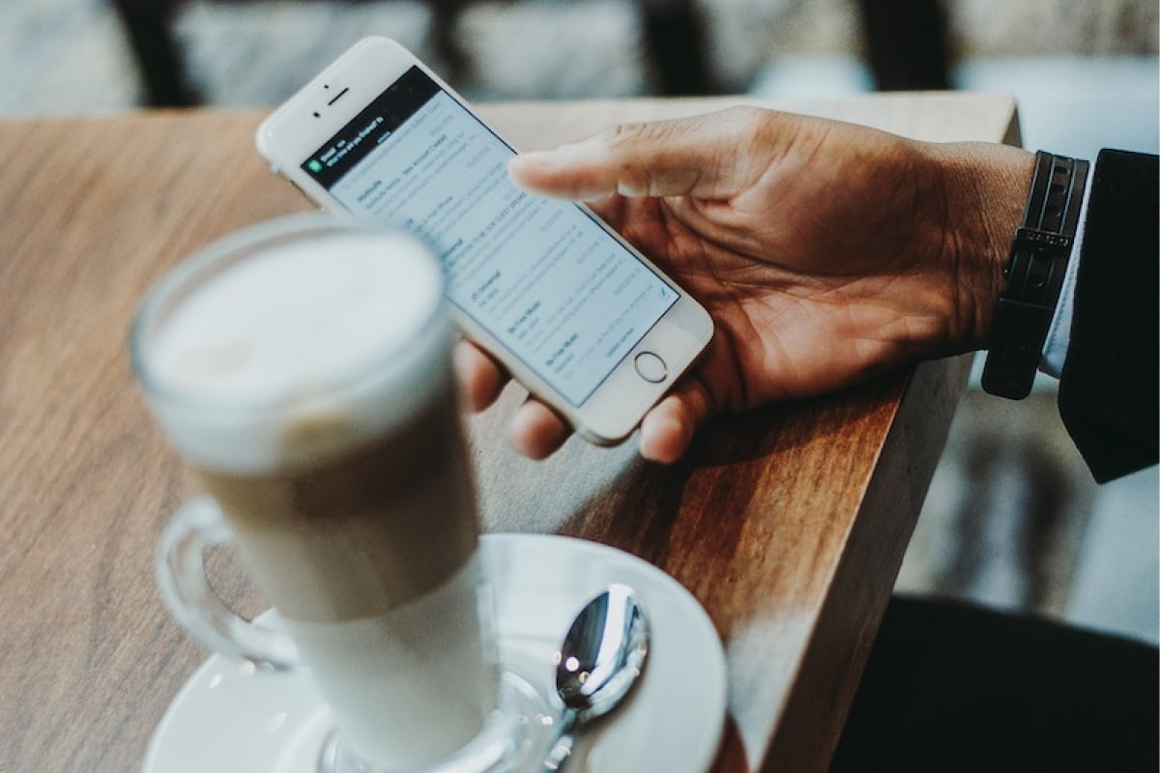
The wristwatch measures 0.016 meters across.
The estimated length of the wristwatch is 0.067 meters.
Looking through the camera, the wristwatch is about 0.515 meters away.
